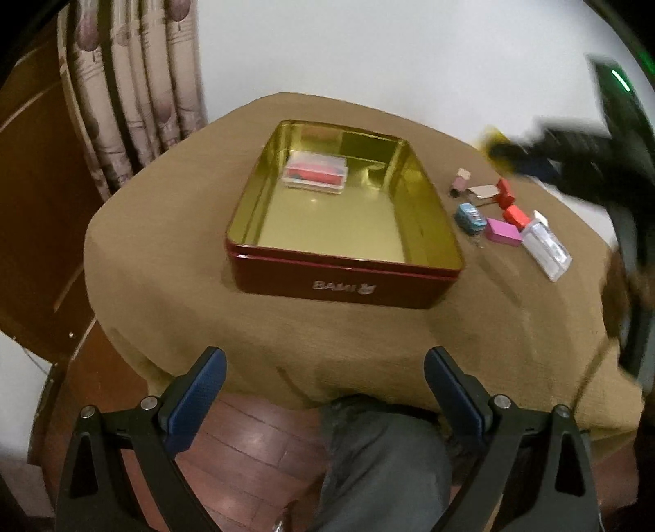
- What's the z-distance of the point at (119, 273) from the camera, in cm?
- 20.5 centimeters
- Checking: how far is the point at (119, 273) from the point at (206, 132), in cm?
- 30.4 centimeters
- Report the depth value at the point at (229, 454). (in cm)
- 53.5 centimeters
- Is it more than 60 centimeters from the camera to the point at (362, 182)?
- no
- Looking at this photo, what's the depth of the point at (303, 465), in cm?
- 54.7 centimeters
